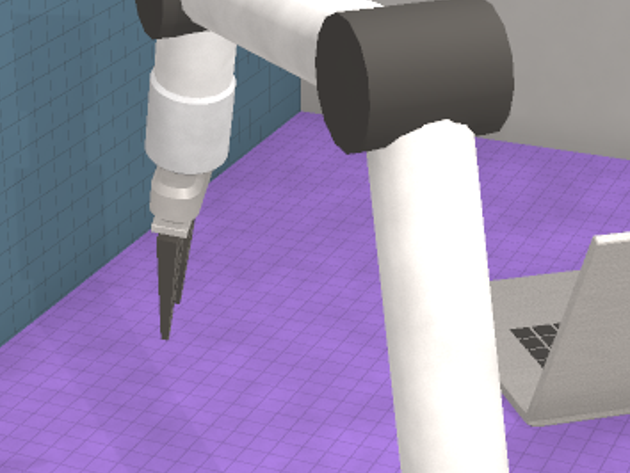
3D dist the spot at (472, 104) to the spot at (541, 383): 0.6 meters
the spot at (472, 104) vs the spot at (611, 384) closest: the spot at (472, 104)
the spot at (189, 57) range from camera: 1.1 meters
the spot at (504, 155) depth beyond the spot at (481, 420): 1.1 meters
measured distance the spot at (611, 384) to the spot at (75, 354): 0.4 meters
